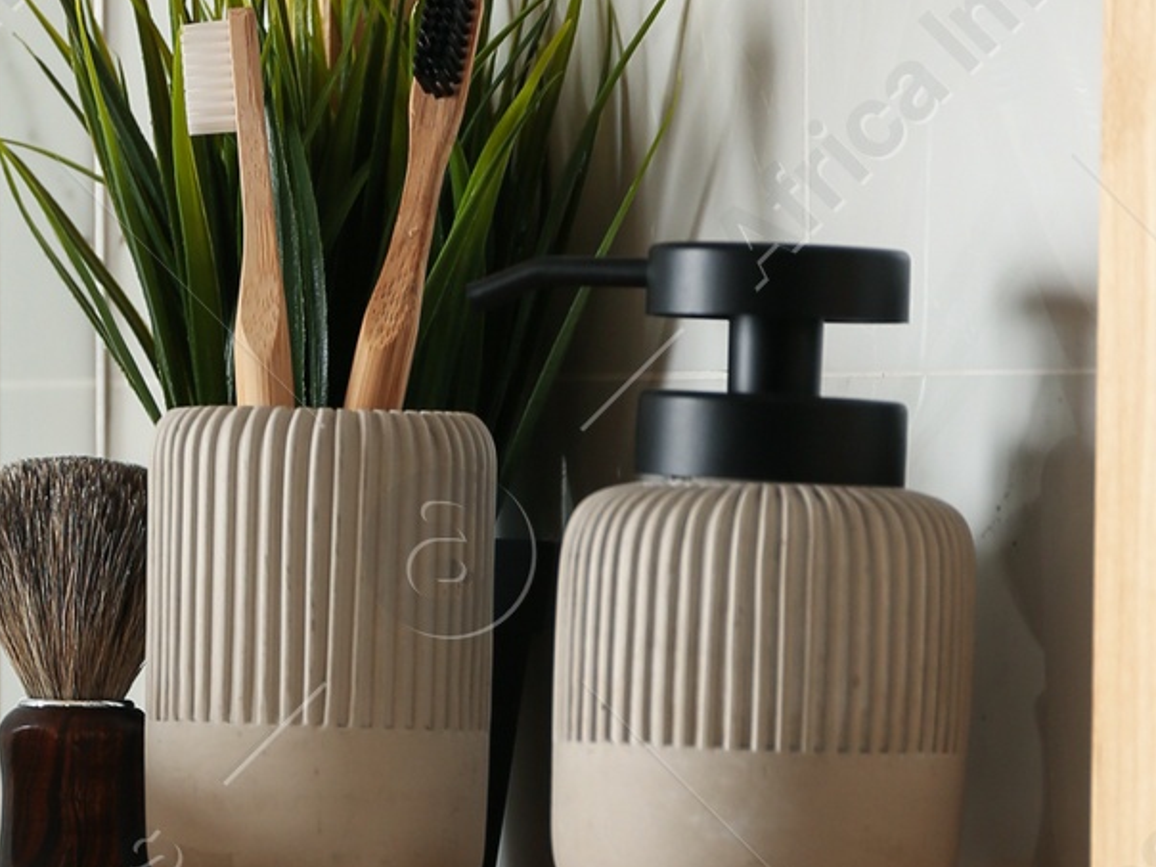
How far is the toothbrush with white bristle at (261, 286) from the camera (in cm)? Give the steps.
Endpoints: (215, 19), (259, 405)
Real size ≈ 8.3 cm
Size in pixels = √((259 - 215)² + (405 - 19)²) = 388 px
Focal length ≈ 10550 px
Depth = focal length · real size / size in pixels = 10550 · 8.3 / 388 = 225.7 cm
